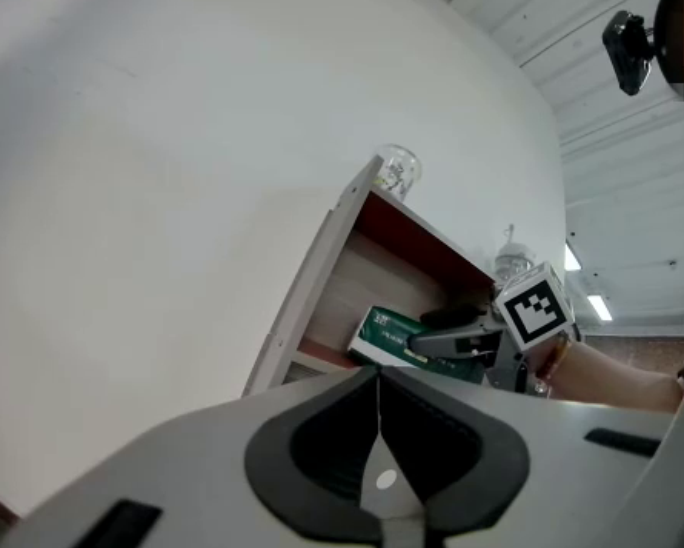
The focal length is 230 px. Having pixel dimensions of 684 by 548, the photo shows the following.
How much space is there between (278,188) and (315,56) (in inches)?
13.61

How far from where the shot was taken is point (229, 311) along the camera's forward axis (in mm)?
325

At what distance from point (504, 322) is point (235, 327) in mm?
346

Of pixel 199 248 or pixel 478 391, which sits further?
pixel 199 248

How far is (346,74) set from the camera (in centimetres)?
41.9

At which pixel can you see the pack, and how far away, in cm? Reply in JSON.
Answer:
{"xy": [401, 333], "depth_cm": 28.8}

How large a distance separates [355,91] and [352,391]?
1.829 feet

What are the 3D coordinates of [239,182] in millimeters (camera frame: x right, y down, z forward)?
(-164, -140, 340)

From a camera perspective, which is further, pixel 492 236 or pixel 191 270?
pixel 492 236

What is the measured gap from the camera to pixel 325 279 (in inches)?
9.54

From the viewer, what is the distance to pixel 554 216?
2.384 feet

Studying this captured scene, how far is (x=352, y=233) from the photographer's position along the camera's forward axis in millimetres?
400

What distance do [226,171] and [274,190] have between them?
8.2 centimetres

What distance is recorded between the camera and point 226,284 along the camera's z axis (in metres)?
0.33

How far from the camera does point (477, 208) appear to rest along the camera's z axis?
0.53 meters

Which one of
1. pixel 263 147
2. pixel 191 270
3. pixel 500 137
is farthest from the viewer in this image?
pixel 500 137

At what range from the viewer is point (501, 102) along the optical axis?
0.67m

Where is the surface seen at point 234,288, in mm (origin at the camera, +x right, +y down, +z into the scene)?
(-156, 22, 330)
